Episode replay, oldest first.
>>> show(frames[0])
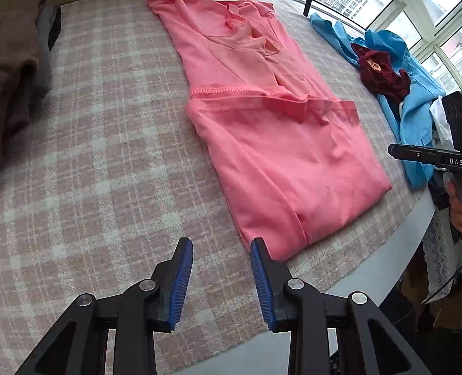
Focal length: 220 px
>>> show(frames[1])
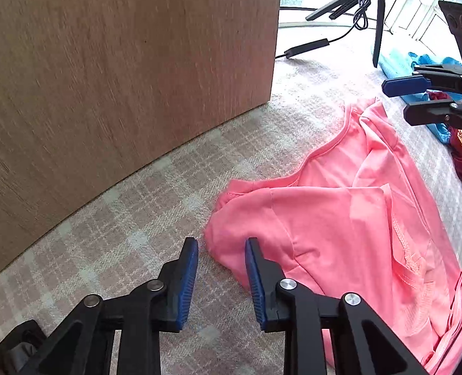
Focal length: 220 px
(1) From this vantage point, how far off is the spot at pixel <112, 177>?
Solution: The camera is 14.3 centimetres from the spot at pixel <112, 177>.
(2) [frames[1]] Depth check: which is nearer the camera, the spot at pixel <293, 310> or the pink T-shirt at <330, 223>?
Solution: The spot at pixel <293, 310> is the nearer one.
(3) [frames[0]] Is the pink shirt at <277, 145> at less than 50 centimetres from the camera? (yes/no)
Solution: Yes
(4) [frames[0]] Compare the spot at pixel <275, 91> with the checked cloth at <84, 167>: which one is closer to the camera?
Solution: The checked cloth at <84, 167> is closer.
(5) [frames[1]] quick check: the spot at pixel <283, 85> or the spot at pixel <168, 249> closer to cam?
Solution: Closer: the spot at pixel <168, 249>
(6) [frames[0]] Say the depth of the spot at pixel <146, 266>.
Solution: 12.6 centimetres.
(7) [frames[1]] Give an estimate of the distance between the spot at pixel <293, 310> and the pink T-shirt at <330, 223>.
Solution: The distance is about 9.4 centimetres.
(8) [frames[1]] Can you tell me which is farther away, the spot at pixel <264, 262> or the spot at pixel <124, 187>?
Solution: I'd go with the spot at pixel <124, 187>.
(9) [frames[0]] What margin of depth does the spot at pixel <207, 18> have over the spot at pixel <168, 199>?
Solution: About 9.2 centimetres.
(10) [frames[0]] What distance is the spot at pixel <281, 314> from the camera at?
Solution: Looks like 6.5 centimetres.
